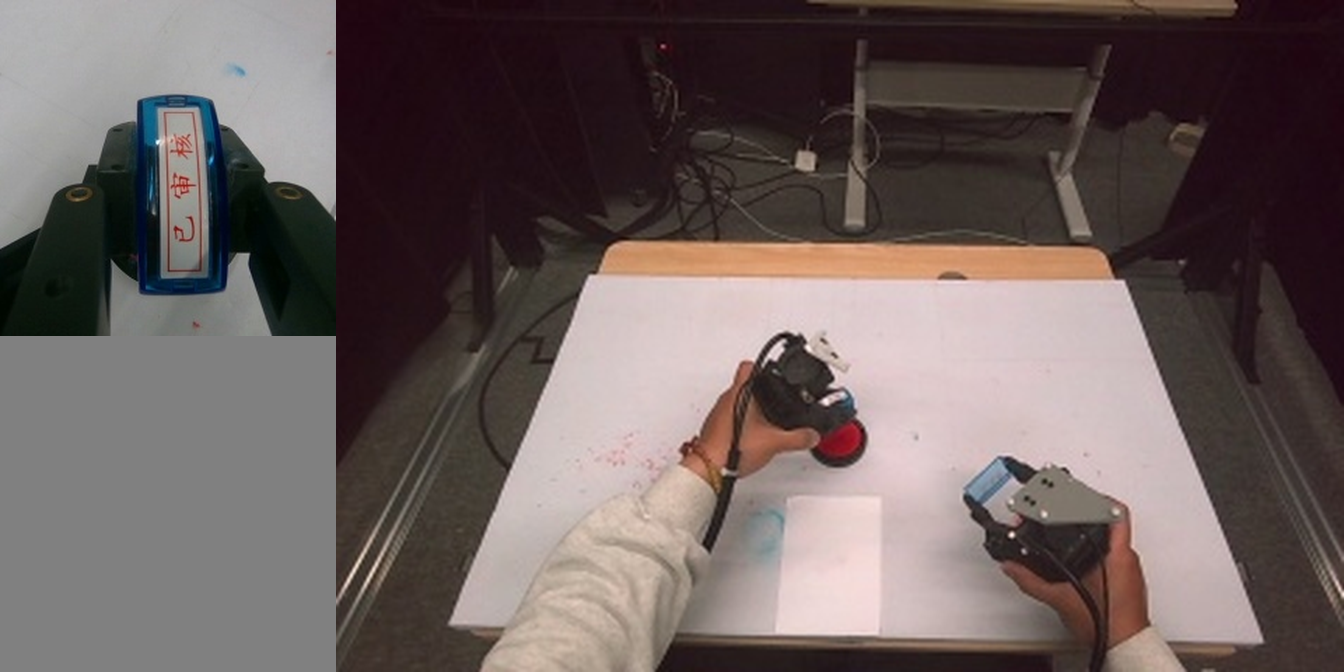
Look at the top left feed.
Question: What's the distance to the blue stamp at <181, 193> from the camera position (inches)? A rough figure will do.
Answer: It's roughly 3 in from the lens.

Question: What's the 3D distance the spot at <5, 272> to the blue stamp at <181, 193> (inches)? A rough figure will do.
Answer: Around 2 in, point to point.

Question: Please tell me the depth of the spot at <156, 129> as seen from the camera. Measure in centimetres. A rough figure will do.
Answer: Approximately 9 cm.

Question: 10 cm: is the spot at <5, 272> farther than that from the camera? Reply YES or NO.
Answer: NO

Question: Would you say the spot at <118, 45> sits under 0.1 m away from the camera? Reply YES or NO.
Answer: NO

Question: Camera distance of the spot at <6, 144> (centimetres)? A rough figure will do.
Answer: The camera is 16 cm from the spot at <6, 144>.

